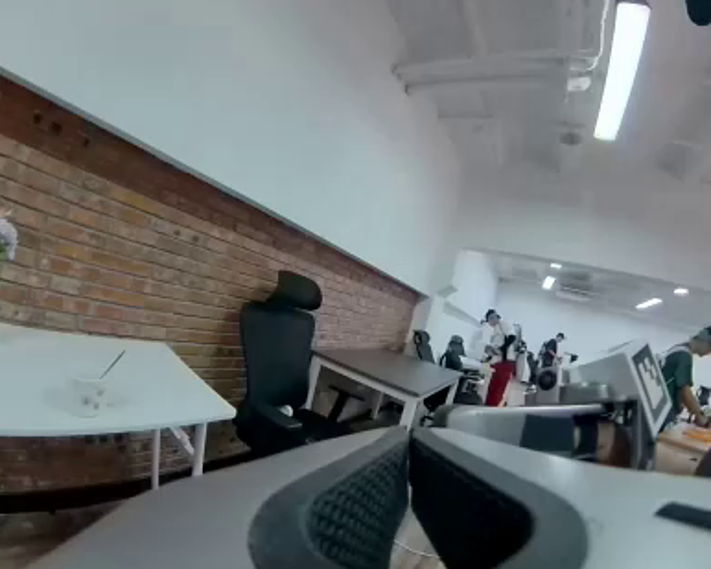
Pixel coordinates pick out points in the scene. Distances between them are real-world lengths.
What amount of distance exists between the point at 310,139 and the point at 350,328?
1.412m

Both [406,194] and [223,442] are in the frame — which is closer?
[223,442]

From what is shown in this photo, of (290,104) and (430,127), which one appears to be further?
(430,127)

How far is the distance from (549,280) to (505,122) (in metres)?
3.497

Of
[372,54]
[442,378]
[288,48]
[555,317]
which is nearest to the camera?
[288,48]

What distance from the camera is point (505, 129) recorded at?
239.4 centimetres

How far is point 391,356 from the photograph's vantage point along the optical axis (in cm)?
240.9

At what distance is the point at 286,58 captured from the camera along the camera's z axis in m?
1.119

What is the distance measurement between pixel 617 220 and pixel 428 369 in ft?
8.818

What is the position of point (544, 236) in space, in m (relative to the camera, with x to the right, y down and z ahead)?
(2.078, -0.555, 2.622)

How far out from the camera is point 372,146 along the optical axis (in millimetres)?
1800

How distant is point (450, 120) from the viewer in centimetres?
255.1

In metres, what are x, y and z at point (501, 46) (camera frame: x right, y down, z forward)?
(1.006, -1.811, 1.520)

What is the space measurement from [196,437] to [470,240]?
310.9 cm

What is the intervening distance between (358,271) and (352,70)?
54.78 inches

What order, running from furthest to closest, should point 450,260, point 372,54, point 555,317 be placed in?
point 555,317 → point 450,260 → point 372,54

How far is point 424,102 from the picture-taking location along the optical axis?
7.296 ft

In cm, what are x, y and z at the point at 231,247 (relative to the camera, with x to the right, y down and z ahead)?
(-59.4, -17.4, 130.7)

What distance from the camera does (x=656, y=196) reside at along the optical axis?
196.8cm

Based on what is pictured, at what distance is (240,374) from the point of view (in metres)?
1.452

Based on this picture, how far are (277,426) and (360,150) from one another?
1.599 metres

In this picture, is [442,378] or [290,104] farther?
[442,378]

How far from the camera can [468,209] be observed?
3164 millimetres
